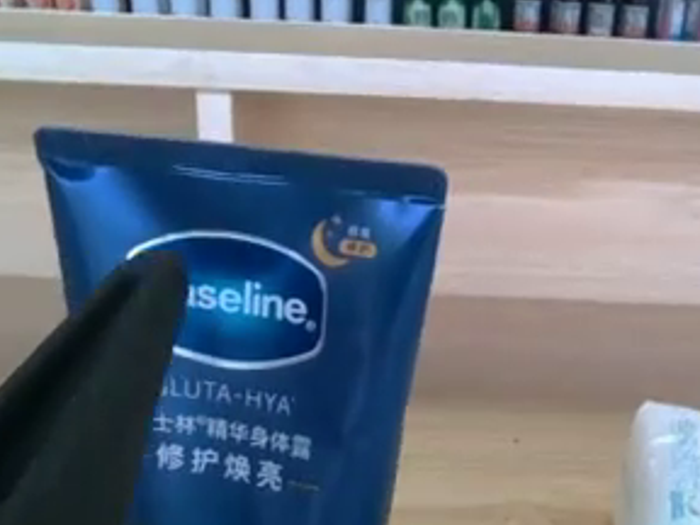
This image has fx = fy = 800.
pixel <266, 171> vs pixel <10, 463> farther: pixel <266, 171>
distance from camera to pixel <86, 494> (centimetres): 8.8
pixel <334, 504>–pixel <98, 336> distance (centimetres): 6.9
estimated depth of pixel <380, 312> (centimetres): 14.0
